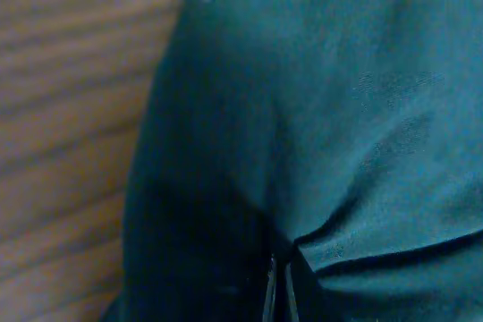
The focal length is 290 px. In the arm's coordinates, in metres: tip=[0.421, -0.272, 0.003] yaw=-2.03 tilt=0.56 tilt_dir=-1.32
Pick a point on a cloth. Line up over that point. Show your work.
Cloth: pixel (353, 116)
Spot straight below the gripper: (261, 253)
Error right in the picture ~ 0.034 m
Error up in the picture ~ 0.048 m
Picture right, in the arm's axes = (cos(yaw), sin(yaw)) = (cos(-2.03), sin(-2.03)) = (-0.443, -0.896)
Picture up, in the arm's axes = (-sin(yaw), cos(yaw)) = (0.896, -0.443)
Move = error right * picture right + error up * picture up = 0.034 * (-0.443, -0.896) + 0.048 * (0.896, -0.443) = (0.028, -0.052) m
New position = tip + move = (0.421, -0.272) + (0.028, -0.052) = (0.449, -0.324) m
Length of the move = sqrt(0.028**2 + (-0.052)**2) = 0.059 m
Already lined up (within 0.02 m)? 0.059 >= 0.02, so no
